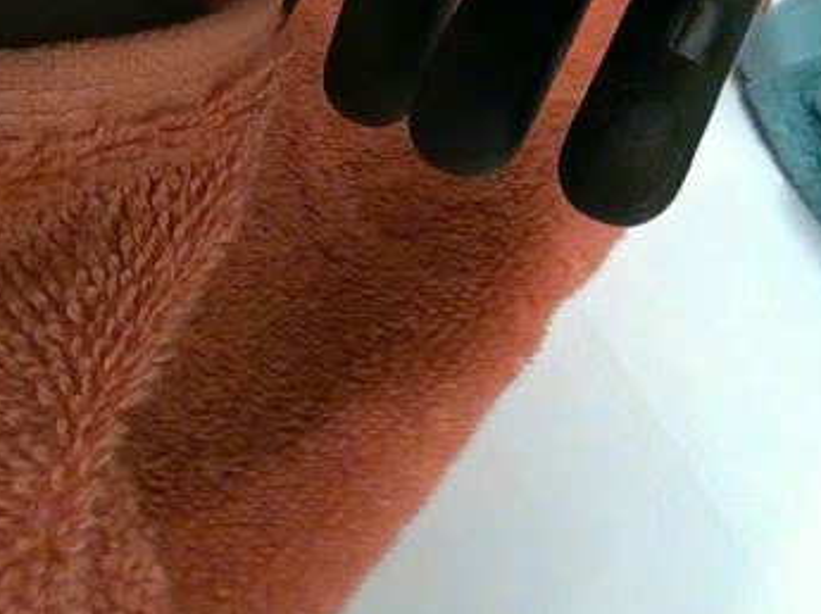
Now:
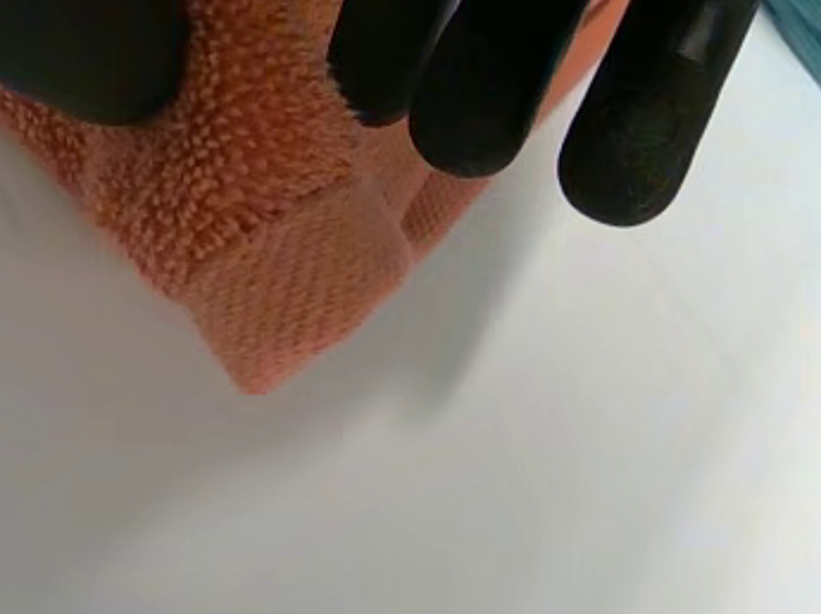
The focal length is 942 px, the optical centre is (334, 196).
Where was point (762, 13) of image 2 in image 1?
out of view
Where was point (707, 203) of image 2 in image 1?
out of view
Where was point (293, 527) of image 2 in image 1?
out of view
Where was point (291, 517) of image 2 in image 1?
out of view
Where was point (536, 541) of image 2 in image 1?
out of view
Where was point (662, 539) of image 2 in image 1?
out of view
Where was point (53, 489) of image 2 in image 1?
out of view
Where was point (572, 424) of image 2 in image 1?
out of view
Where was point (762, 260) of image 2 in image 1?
out of view
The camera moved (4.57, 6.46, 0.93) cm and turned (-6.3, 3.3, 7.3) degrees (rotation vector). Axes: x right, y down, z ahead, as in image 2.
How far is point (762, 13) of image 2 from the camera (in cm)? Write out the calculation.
Match in image 1: out of view, so can't triangulate
Depth ≈ 26.6 cm
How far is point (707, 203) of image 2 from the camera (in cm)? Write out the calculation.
Match in image 1: out of view, so can't triangulate
Depth ≈ 22.0 cm
